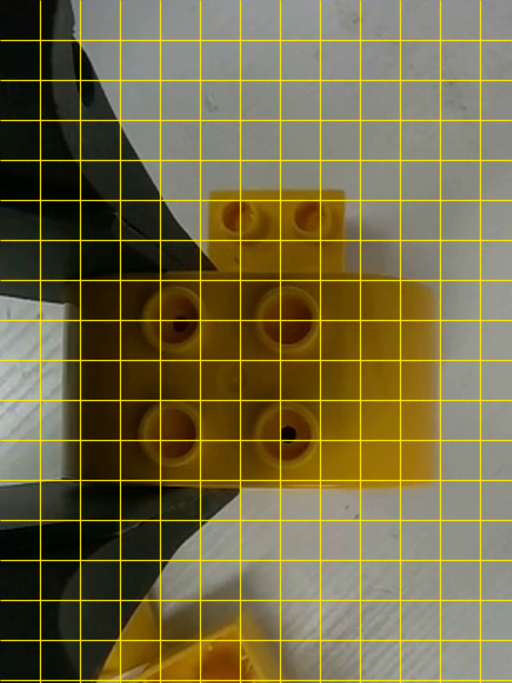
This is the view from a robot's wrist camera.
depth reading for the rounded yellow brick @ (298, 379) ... 10.8 centimeters
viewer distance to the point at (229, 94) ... 19.5 centimeters
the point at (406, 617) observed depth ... 16.5 centimeters
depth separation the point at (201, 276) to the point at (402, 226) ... 7.2 centimeters
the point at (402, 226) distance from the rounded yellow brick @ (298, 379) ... 8.8 centimeters
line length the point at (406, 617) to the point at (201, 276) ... 10.4 centimeters
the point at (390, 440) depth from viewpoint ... 10.9 centimeters
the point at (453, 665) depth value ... 16.1 centimeters
